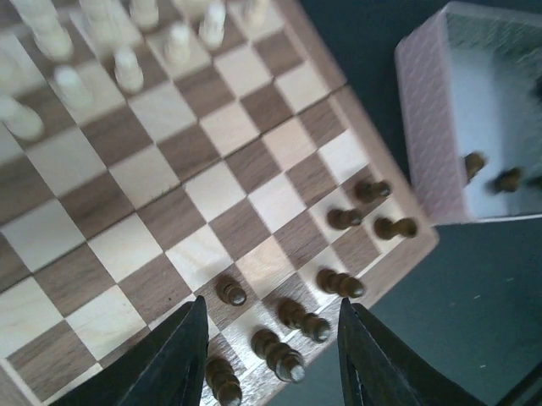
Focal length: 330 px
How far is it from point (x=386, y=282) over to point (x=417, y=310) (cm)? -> 6.1 cm
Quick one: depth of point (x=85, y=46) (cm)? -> 19.3 cm, roughly.
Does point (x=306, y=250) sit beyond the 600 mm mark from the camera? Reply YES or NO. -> NO
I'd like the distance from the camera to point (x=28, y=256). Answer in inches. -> Close to 6.8 in.
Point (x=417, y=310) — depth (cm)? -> 27.7 cm from the camera.
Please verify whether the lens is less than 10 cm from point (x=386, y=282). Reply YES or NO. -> NO
